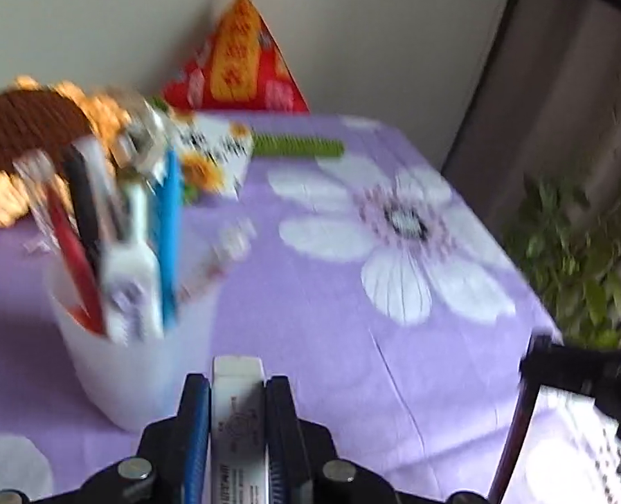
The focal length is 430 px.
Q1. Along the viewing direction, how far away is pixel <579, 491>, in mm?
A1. 237 millimetres

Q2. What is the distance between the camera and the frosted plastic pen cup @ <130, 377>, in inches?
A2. 6.4 inches

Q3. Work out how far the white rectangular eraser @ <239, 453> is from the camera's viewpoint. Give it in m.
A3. 0.105 metres

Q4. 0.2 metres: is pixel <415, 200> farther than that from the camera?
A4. yes

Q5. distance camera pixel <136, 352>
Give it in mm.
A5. 150 millimetres

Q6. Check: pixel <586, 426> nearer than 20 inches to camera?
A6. yes

